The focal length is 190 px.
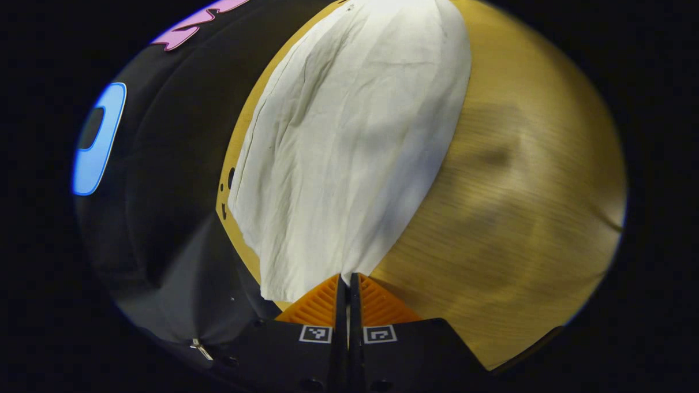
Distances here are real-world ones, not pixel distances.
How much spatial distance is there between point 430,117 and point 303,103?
15.5 cm

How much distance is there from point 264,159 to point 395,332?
10.07 inches

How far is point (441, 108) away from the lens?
0.347 feet

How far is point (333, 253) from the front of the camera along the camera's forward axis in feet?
0.521

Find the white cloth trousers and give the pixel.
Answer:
(350, 130)

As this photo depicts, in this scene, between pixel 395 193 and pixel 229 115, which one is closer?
pixel 395 193

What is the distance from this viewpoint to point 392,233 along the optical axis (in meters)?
0.131

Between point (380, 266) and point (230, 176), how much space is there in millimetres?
425

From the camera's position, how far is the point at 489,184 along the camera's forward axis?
9.1 cm

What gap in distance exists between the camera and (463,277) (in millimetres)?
96

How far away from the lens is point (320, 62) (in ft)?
0.588

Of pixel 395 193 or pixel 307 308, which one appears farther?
pixel 395 193

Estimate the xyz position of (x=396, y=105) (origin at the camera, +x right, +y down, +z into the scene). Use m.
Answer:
(0.037, -0.081, 0.126)

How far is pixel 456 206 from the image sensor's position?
0.105m

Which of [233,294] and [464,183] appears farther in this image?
[233,294]

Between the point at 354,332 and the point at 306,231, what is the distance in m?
0.128

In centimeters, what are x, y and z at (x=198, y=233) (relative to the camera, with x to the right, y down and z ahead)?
(-46.5, 12.9, 41.7)

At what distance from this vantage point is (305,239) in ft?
0.601
